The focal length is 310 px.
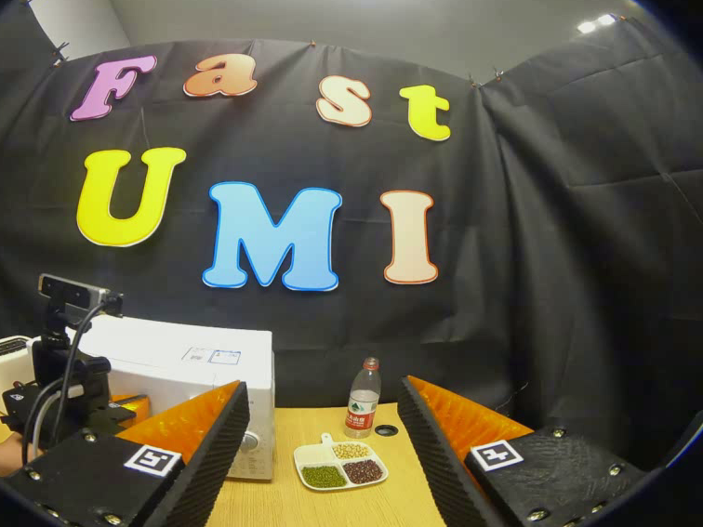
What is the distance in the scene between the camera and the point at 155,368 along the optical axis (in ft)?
1.067

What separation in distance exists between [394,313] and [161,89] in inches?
41.94

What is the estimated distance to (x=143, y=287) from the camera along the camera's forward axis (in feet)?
1.996

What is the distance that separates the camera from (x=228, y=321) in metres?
0.674

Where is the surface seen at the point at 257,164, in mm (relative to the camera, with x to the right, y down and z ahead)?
(-248, -303, 726)

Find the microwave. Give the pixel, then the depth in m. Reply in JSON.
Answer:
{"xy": [186, 362], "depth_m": 0.376}

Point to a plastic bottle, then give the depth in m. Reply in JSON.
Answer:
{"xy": [363, 398], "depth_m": 0.553}

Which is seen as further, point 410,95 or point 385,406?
point 410,95

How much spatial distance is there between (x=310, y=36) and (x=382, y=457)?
1.625 meters

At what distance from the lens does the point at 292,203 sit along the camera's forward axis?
74.8 centimetres

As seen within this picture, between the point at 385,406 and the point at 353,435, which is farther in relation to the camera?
the point at 385,406

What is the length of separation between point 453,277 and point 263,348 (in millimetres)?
606

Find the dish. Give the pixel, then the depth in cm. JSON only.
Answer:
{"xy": [342, 465], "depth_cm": 42.5}

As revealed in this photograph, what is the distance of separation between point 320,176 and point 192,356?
602 millimetres

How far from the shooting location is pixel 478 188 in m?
0.920

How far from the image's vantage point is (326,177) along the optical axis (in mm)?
783

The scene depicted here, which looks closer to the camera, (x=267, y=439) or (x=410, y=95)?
(x=267, y=439)

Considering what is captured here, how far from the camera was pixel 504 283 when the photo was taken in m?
0.869

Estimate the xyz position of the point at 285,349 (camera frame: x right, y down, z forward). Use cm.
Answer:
(-16.4, 24.7, 71.1)

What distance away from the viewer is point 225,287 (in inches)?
26.75
